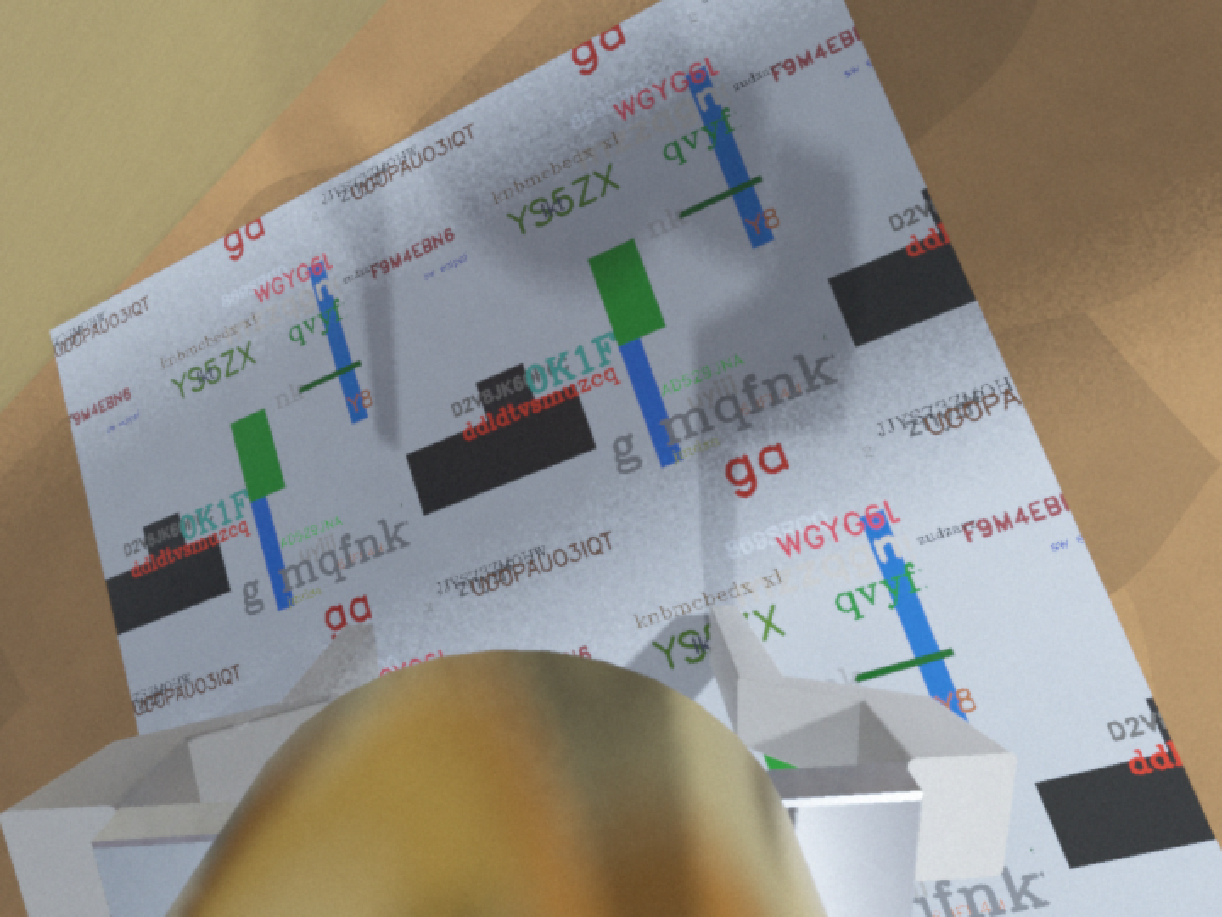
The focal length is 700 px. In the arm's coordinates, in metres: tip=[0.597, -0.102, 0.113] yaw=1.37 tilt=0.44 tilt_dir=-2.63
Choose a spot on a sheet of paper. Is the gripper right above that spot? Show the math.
Sheet of paper: pixel (632, 435)
Spot straight below the gripper: (569, 630)
Offset right in the picture ≈ 0.016 m
Offset up in the picture ≈ 0.039 m
Picture right, in the arm's axes = (cos(yaw), sin(yaw)) = (cos(1.37), sin(1.37)) = (0.199, 0.980)
Picture up, in the arm's axes = (-sin(yaw), cos(yaw)) = (-0.980, 0.199)
Move = offset right × picture right + offset up × picture up = 0.016 × (0.199, 0.980) + 0.039 × (-0.980, 0.199) = (-0.035, 0.023) m
Goal = tip + move = (0.597, -0.102) + (-0.035, 0.023) = (0.562, -0.079) m
Length of the move = √((-0.035)² + 0.023²) = 0.042 m
Lined up (within 0.02 m)? 0.042 ≥ 0.02, so no
